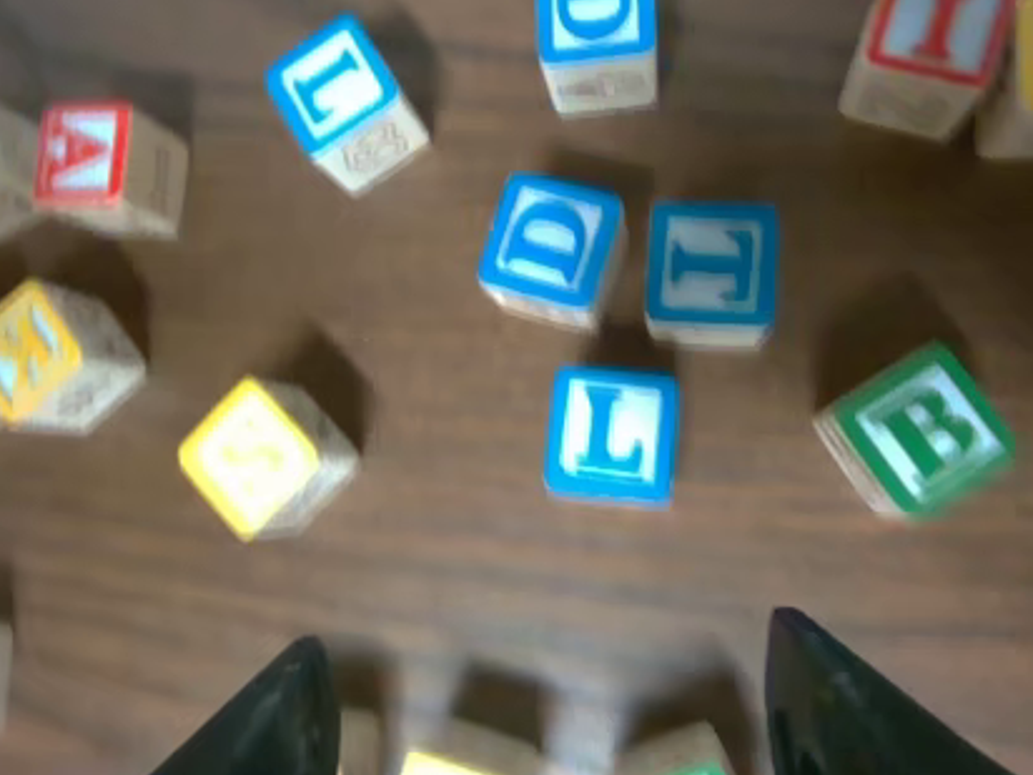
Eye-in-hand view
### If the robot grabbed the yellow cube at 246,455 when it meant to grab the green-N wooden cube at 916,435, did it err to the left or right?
left

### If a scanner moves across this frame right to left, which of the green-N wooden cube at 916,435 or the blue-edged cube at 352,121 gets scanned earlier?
the green-N wooden cube

